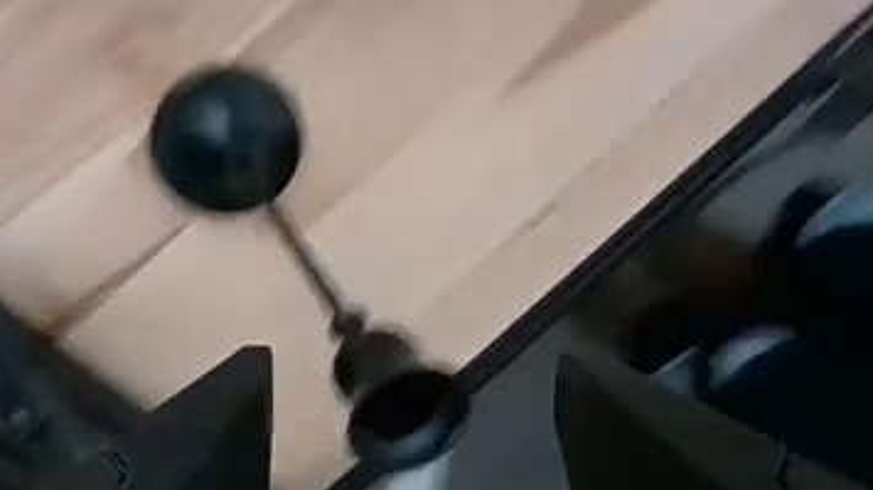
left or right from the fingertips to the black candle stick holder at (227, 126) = left
